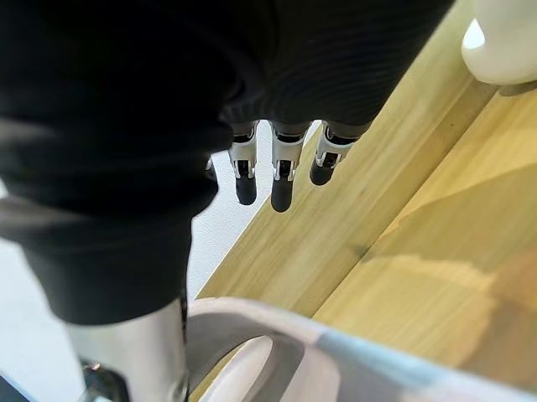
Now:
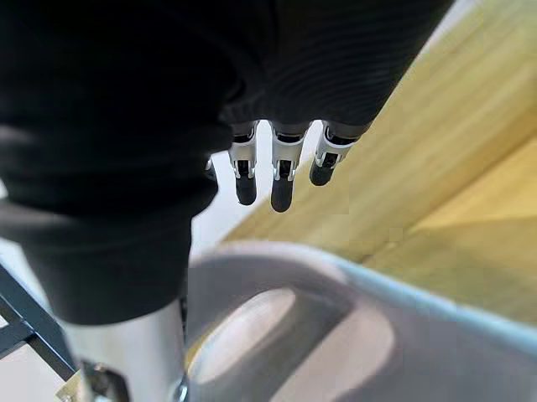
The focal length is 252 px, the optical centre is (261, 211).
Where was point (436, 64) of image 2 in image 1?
hidden
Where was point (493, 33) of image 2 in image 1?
hidden
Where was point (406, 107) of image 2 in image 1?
hidden
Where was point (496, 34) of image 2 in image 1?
hidden
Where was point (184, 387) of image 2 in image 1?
on the gripper
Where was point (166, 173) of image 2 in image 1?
on the gripper
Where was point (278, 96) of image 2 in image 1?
on the gripper
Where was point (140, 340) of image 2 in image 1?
on the gripper
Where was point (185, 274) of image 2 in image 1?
on the gripper
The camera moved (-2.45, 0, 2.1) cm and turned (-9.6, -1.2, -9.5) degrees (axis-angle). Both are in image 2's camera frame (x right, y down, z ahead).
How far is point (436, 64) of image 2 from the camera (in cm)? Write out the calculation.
Match in image 1: hidden, so can't triangulate
Depth by eye ≈ 13.3 cm
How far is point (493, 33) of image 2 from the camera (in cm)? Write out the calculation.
Match in image 1: hidden, so can't triangulate
Depth by eye ≈ 12.4 cm
